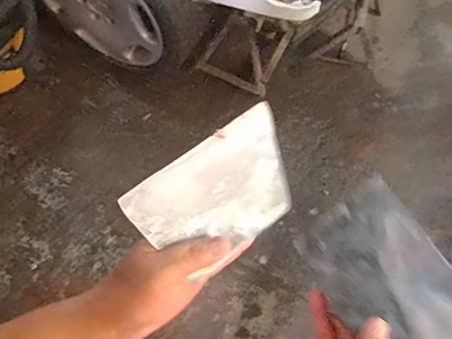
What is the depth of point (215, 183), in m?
0.383
